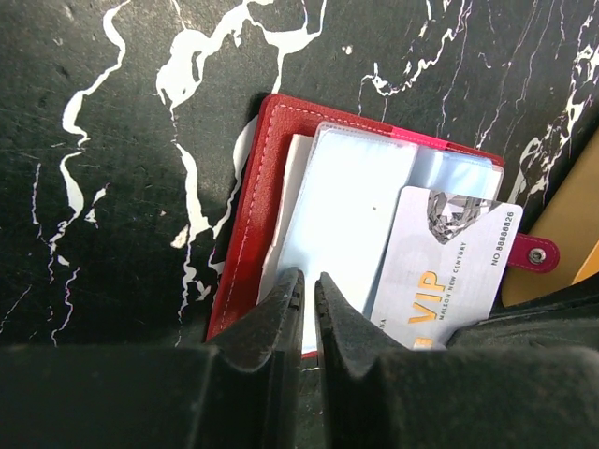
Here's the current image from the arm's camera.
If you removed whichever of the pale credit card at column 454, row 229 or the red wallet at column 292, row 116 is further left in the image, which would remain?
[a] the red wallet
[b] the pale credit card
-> [b]
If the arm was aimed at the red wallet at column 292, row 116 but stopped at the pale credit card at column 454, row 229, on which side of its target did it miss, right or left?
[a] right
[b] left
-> [a]
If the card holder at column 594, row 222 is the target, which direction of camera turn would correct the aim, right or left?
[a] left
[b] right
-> [b]
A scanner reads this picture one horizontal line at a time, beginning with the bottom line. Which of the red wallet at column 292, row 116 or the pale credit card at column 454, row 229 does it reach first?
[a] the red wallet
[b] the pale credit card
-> [b]
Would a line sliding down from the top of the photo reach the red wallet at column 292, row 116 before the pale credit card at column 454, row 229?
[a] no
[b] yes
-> [b]
